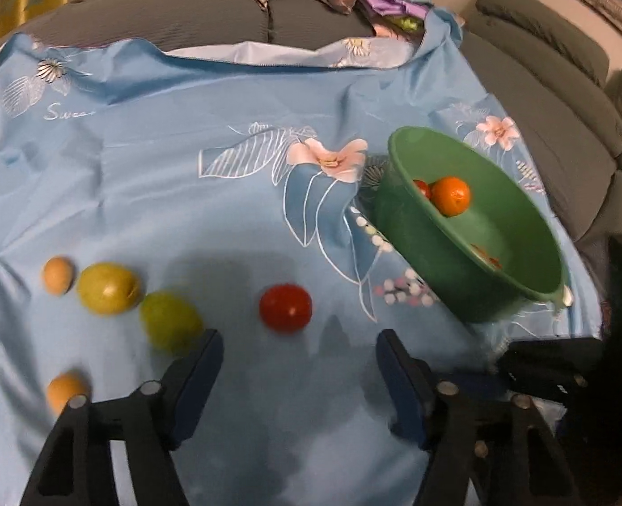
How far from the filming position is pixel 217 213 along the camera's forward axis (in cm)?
20.4

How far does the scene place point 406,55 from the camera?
476mm

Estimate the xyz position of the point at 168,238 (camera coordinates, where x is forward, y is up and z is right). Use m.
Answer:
(0.182, 0.011, -0.104)

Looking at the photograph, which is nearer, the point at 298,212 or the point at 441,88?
the point at 298,212

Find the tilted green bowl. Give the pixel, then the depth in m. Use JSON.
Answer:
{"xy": [401, 220], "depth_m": 0.180}

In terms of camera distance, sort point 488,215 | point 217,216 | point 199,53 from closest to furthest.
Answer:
point 217,216 < point 488,215 < point 199,53

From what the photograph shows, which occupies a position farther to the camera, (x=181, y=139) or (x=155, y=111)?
(x=155, y=111)

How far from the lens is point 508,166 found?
48.2 cm

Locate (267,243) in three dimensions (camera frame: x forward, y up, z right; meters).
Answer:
(0.205, 0.007, -0.033)

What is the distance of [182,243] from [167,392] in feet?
0.447

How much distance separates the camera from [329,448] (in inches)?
5.04

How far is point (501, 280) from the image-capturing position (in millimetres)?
135

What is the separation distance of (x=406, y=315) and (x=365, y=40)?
0.553m

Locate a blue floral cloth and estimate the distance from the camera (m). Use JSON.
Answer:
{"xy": [160, 172], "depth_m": 0.183}

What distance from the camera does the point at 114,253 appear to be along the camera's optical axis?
163 millimetres

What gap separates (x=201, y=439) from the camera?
115mm

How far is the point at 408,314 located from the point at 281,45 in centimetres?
52.6

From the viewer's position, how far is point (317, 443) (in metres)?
0.129

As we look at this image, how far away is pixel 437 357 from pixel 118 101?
1.642 feet
